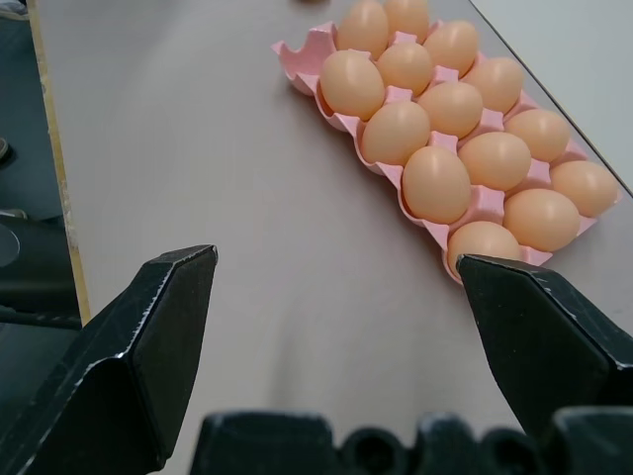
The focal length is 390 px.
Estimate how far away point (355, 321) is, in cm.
22.1
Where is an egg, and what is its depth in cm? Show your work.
Location: (436, 185)
Opposite edges: (436, 146), (436, 222)
Span in pixels = 222 - 146 = 76 px
Real span: about 4.4 cm
Distance = focal length * real span / span in pixels = 390 * 4.4 / 76 = 22.6 cm
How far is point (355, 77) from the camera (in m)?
0.251
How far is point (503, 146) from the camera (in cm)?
23.5
